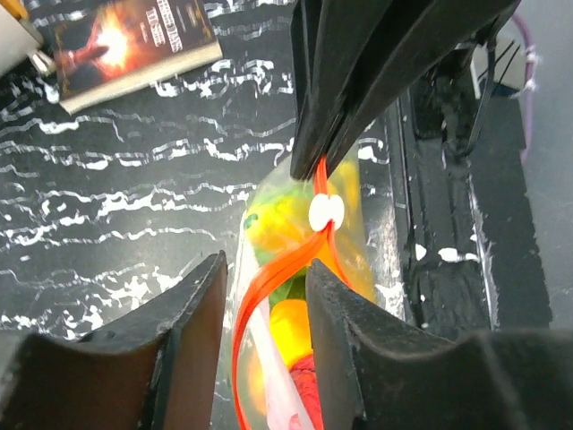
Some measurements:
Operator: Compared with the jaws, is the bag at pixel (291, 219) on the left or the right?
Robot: right
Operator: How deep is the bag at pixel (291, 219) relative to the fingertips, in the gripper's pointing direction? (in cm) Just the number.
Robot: 3.3
